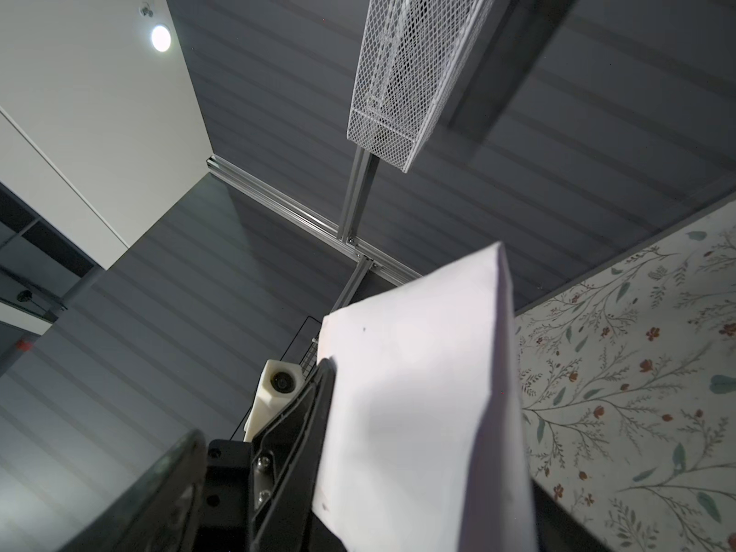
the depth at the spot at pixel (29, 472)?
Approximately 55.0 cm.
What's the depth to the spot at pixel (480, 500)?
6.8 cm or so.
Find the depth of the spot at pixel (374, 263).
The spot at pixel (374, 263) sits about 89.7 cm away.
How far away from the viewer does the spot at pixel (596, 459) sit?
Somewhere near 39.2 cm.
